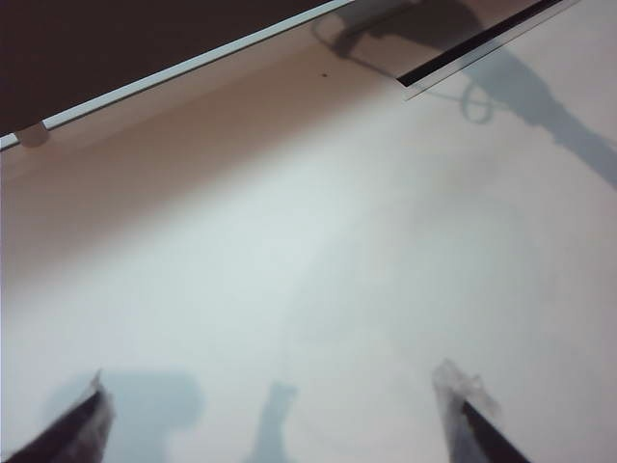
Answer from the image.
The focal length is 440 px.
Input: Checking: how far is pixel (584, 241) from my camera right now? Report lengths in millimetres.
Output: 370 mm or so.
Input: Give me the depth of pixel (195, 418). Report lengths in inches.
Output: 10.8 in.
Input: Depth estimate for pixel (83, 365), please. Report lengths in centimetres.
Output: Roughly 28.2 cm.
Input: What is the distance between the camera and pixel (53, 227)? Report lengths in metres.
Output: Depth: 0.329 m.
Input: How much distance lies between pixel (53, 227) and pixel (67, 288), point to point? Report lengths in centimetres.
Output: I get 5.4 cm.
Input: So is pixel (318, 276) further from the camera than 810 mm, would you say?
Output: Nope
